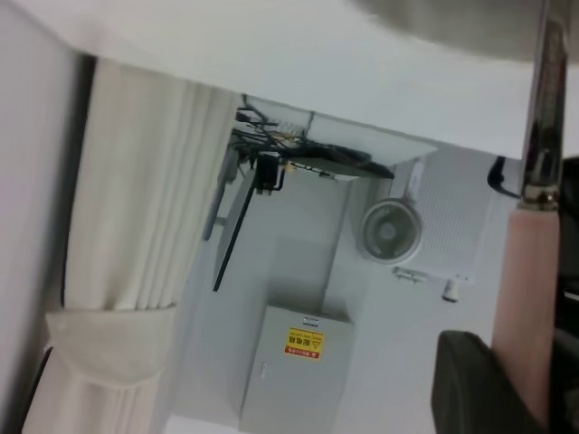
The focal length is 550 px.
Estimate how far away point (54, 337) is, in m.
0.76
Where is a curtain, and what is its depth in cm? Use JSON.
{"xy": [137, 261], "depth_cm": 74.3}
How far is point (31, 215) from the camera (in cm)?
69.8
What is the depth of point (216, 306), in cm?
336.4
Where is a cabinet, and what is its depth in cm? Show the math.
Position in the image: (295, 370)
Endpoints: (253, 365), (343, 387)
Size in pixels = sqrt((343 - 253)**2 + (387 - 365)**2) = 93 px
Real size ~ 56.6 cm
Distance = focal length * real size / size in pixels = 550 * 56.6 / 93 = 334.7 cm
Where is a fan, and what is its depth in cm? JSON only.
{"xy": [390, 231], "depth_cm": 291.3}
